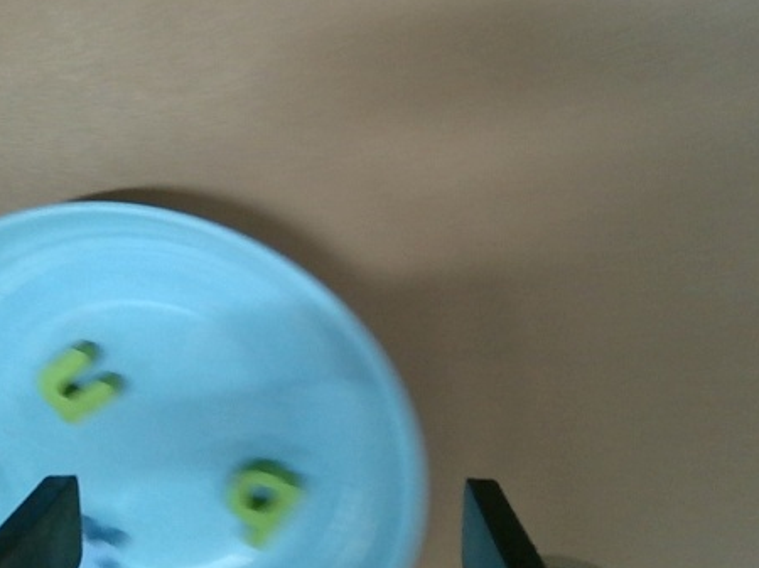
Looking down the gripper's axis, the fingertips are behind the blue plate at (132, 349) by 0.072 m.
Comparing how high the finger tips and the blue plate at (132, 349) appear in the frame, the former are lower.
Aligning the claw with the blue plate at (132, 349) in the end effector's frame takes 0.054 m to the left and 0.027 m up.
